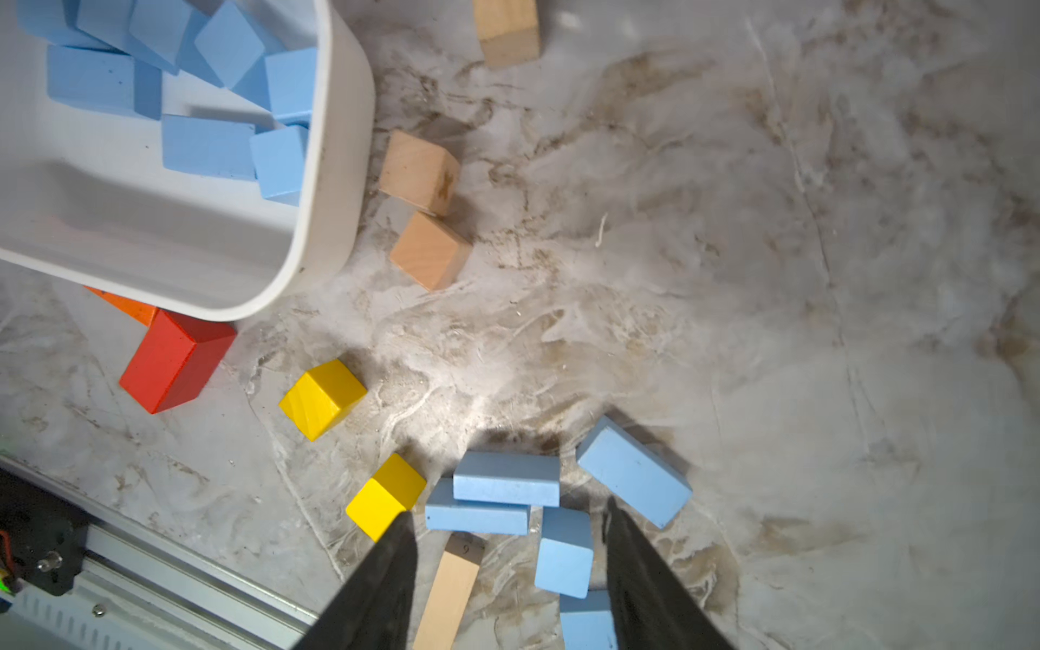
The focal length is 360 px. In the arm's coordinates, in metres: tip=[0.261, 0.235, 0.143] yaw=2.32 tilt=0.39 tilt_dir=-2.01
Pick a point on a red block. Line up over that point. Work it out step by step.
Red block: pixel (186, 344)
Spot straight below the gripper: (546, 388)
Error right in the image ≈ -0.212 m
Error up in the image ≈ 0.025 m
Image right, in the arm's axes = (cos(yaw), sin(yaw)) = (cos(2.32), sin(2.32)) = (-0.681, 0.732)
Image up, in the arm's axes = (-sin(yaw), cos(yaw)) = (-0.732, -0.681)
Move = error right · image right + error up · image up = -0.212 · (-0.681, 0.732) + 0.025 · (-0.732, -0.681) = (0.126, -0.172) m
New position = tip + move = (0.261, 0.235) + (0.126, -0.172) = (0.387, 0.063) m
Length of the move = √(0.126² + (-0.172)²) = 0.213 m
Lined up already (within 0.02 m)? 0.213 ≥ 0.02, so no
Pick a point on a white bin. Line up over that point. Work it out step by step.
White bin: pixel (182, 242)
Spot straight below the gripper: (546, 388)
Error right in the image ≈ -0.234 m
Error up in the image ≈ 0.082 m
Image right, in the arm's axes = (cos(yaw), sin(yaw)) = (cos(2.32), sin(2.32)) = (-0.681, 0.732)
Image up, in the arm's axes = (-sin(yaw), cos(yaw)) = (-0.732, -0.681)
Move = error right · image right + error up · image up = -0.234 · (-0.681, 0.732) + 0.082 · (-0.732, -0.681) = (0.099, -0.227) m
New position = tip + move = (0.261, 0.235) + (0.099, -0.227) = (0.360, 0.008) m
Length of the move = √(0.099² + (-0.227)²) = 0.248 m
Lined up already (within 0.02 m)? 0.248 ≥ 0.02, so no
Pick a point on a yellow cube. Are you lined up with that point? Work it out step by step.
Yellow cube: pixel (395, 486)
Spot straight below the gripper: (546, 388)
Error right in the image ≈ -0.088 m
Error up in the image ≈ -0.053 m
Image right, in the arm's axes = (cos(yaw), sin(yaw)) = (cos(2.32), sin(2.32)) = (-0.681, 0.732)
Image up, in the arm's axes = (-sin(yaw), cos(yaw)) = (-0.732, -0.681)
Move = error right · image right + error up · image up = -0.088 · (-0.681, 0.732) + (-0.053) · (-0.732, -0.681) = (0.099, -0.028) m
New position = tip + move = (0.261, 0.235) + (0.099, -0.028) = (0.360, 0.207) m
Length of the move = √(0.099² + (-0.028)²) = 0.103 m
Lined up (within 0.02 m)? 0.103 ≥ 0.02, so no
